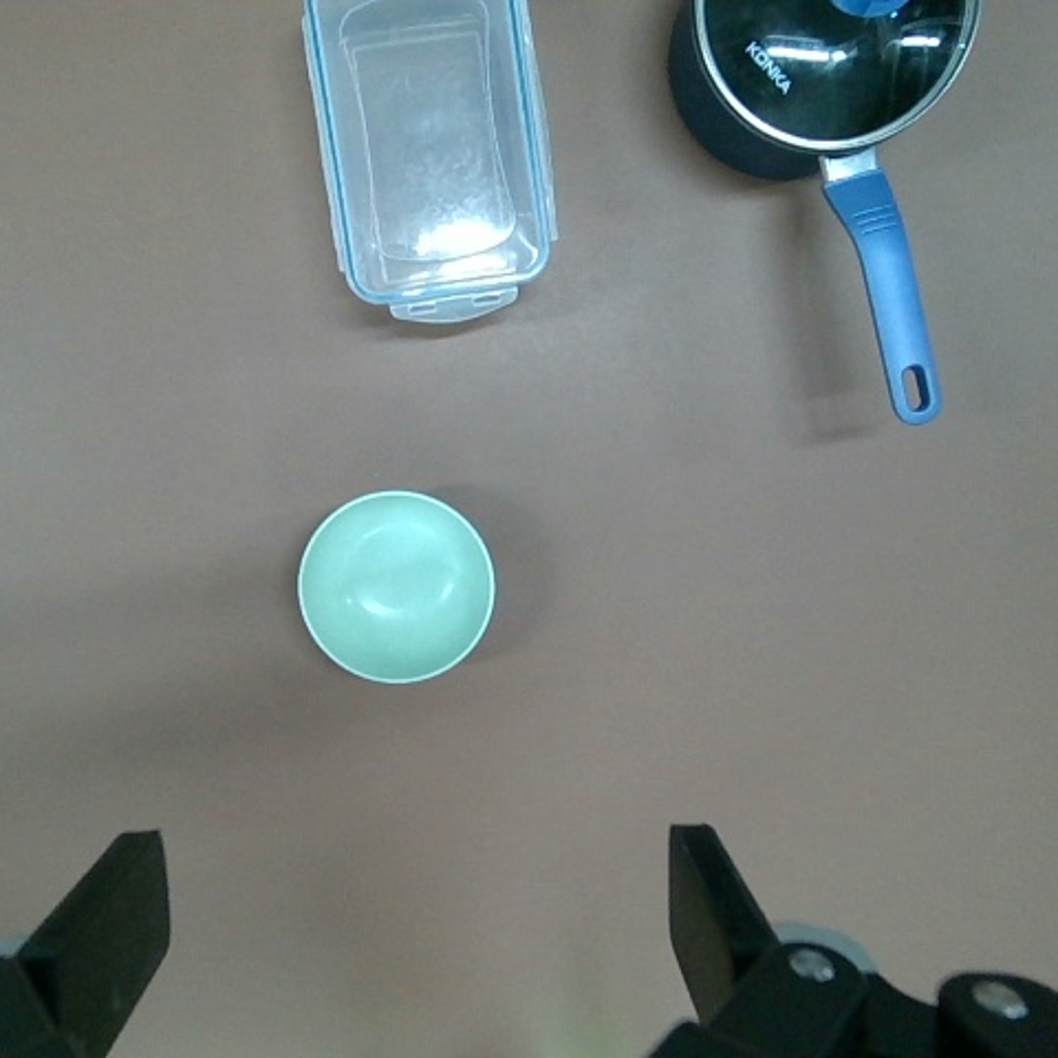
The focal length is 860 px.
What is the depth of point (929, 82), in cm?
50.7
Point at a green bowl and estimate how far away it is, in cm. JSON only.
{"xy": [397, 571], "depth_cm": 62.6}
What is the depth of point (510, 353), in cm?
61.2
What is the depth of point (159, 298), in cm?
60.4
